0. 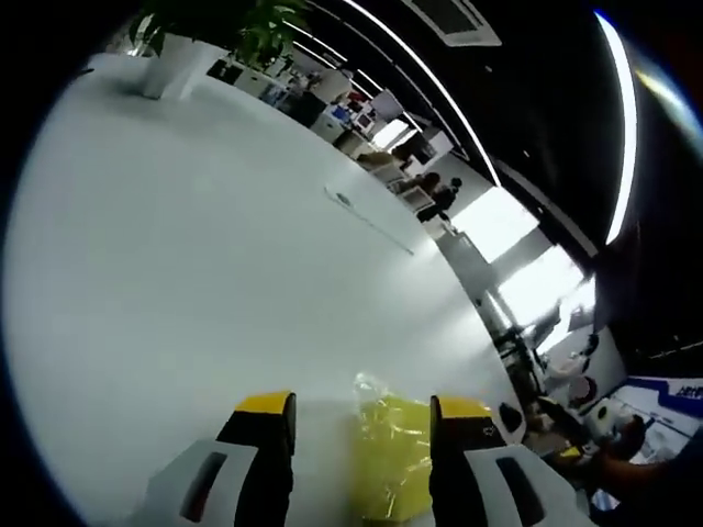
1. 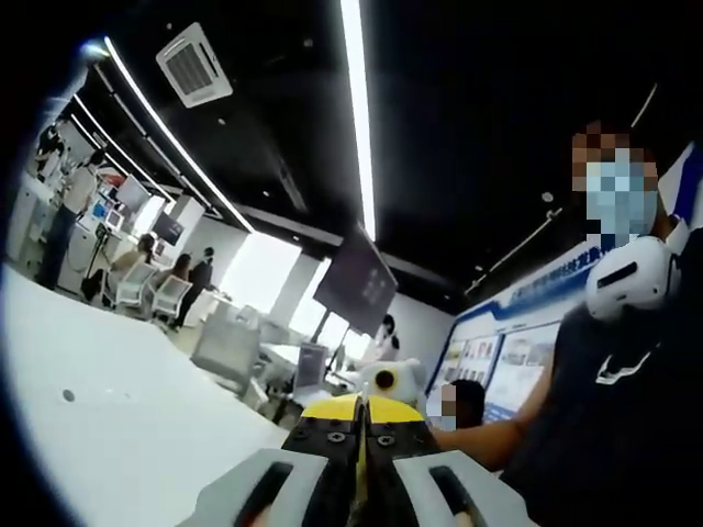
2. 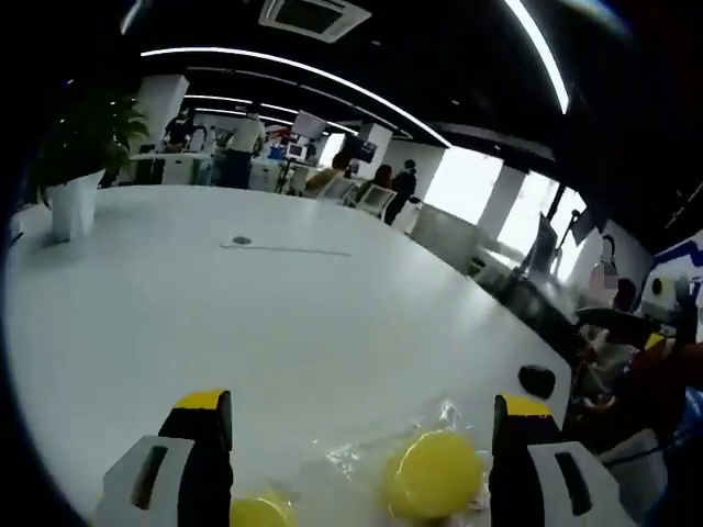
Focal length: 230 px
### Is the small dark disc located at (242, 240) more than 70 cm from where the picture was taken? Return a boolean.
false

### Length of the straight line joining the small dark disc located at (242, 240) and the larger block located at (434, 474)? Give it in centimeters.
46.8 cm

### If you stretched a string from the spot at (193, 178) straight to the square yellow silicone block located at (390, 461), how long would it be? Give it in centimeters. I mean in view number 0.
32.0 cm

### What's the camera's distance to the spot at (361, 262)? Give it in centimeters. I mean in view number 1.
98.8 cm

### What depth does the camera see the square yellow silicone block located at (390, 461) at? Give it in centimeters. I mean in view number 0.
14.8 cm

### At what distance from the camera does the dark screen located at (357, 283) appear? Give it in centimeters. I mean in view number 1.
100.4 cm

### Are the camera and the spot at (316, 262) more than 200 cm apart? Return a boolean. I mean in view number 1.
true

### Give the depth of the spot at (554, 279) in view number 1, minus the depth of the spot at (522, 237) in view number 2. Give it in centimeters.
-211.2 cm

